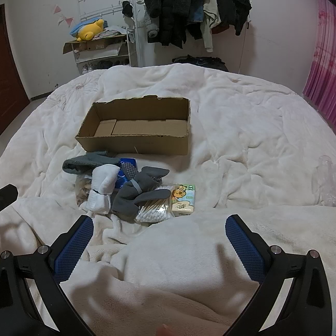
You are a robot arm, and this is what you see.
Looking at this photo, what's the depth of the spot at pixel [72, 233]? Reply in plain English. About 0.073 m from the camera.
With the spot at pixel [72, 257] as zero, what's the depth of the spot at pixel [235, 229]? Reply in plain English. by 0.024 m
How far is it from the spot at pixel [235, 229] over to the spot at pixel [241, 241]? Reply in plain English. Close to 0.010 m.
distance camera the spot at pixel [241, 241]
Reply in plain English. Maybe 0.080 m.
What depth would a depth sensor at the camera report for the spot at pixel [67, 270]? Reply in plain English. 0.058 m from the camera.
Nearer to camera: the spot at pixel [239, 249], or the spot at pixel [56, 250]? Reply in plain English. It's the spot at pixel [56, 250].
